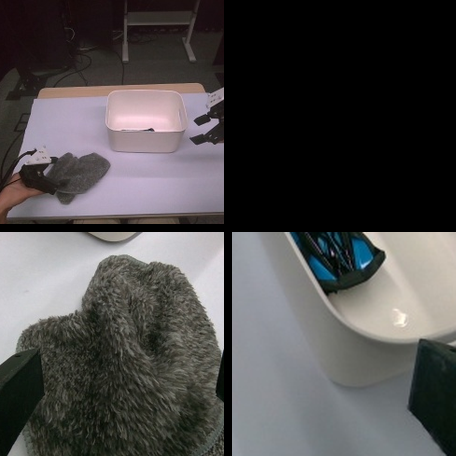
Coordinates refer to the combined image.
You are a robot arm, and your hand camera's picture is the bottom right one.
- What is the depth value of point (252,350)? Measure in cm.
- About 28.2 cm from the camera.
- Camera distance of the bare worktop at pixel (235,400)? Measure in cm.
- Maybe 26.6 cm.
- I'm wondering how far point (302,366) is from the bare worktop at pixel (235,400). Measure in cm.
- It's about 6.5 cm.
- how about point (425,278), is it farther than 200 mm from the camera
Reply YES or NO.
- YES
